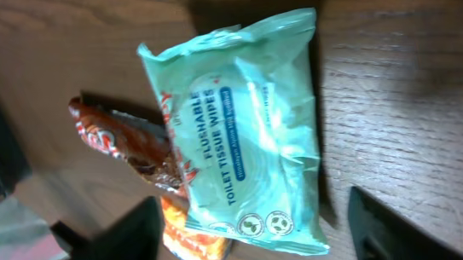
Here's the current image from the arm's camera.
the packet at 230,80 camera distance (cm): 11.5
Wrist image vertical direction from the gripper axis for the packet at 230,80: up
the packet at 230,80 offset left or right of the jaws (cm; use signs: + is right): -0.7
